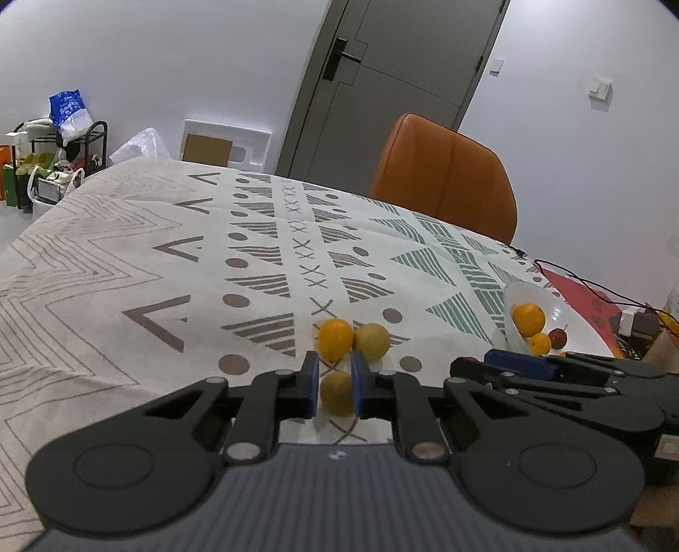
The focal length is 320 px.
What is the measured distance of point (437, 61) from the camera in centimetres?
130.0

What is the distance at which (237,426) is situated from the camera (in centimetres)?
6.8

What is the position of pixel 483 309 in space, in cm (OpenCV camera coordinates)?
(16.1, 2.8, 32.1)

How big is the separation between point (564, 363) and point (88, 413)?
287 millimetres

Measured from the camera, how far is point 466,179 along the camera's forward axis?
2.519ft

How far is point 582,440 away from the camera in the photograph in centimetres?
5.0

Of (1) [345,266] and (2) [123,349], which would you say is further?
(1) [345,266]

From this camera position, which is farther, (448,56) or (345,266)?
(448,56)

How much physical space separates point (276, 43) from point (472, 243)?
4.502 ft

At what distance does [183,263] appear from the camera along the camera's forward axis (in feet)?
0.735

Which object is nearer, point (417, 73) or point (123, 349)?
point (123, 349)

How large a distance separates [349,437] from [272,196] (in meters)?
0.298

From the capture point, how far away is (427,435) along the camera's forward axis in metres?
0.065

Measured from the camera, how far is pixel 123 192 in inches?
11.08

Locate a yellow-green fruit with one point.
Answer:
(336, 393)

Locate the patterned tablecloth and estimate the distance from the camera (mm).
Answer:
(127, 263), 203 mm

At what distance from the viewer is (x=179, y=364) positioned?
16.1cm

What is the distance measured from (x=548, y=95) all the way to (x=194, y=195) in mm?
1393

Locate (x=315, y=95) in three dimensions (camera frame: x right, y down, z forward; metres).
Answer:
(-0.109, -0.927, 1.362)
